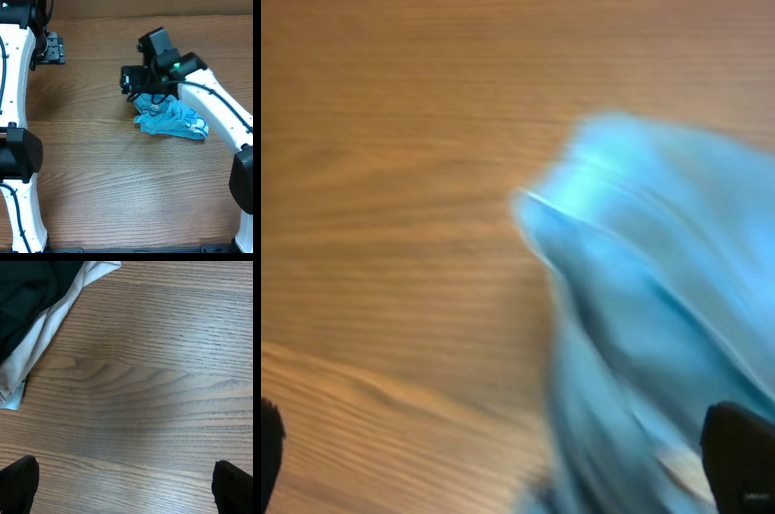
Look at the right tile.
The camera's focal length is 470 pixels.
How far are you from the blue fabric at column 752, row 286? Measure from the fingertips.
13.9cm.
